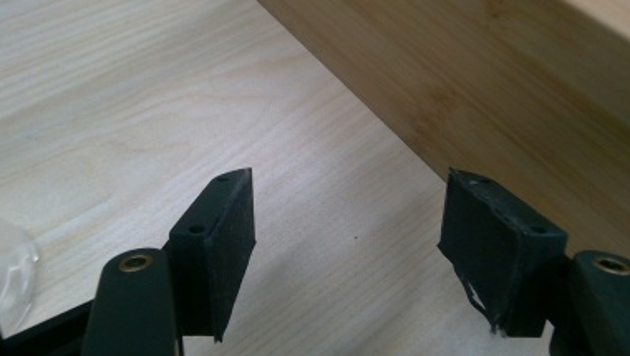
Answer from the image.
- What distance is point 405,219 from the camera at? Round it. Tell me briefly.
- Point 405,219 sits 13 centimetres from the camera.
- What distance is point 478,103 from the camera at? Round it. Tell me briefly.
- Point 478,103 sits 10 centimetres from the camera.
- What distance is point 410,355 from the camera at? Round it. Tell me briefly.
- Point 410,355 sits 11 centimetres from the camera.
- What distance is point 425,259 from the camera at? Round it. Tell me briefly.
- Point 425,259 sits 12 centimetres from the camera.
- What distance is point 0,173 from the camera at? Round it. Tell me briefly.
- Point 0,173 sits 14 centimetres from the camera.
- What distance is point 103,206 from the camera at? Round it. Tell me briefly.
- Point 103,206 sits 13 centimetres from the camera.
